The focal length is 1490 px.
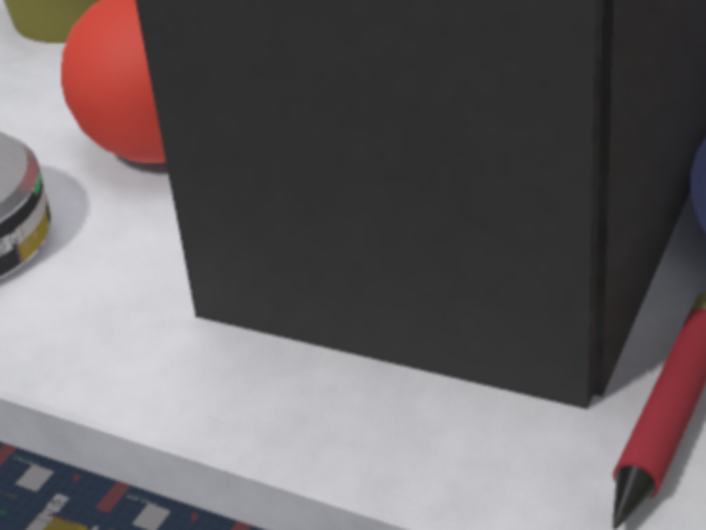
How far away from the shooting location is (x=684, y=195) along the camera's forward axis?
0.639 m

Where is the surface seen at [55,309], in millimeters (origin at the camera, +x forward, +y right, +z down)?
(625, -121, 18)

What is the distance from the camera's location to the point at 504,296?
53.5cm

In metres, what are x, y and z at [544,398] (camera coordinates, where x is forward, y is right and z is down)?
(0.559, 0.072, 0.050)

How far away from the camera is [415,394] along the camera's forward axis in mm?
568

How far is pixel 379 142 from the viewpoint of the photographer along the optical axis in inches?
20.29

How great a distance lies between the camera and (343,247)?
554 mm

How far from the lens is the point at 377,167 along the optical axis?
20.58 inches

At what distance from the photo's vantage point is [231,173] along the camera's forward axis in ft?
1.818

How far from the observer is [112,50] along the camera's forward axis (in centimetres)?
65.2

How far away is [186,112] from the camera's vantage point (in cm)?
54.5

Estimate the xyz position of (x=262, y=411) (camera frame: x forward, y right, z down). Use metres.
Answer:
(0.568, -0.034, 0.055)
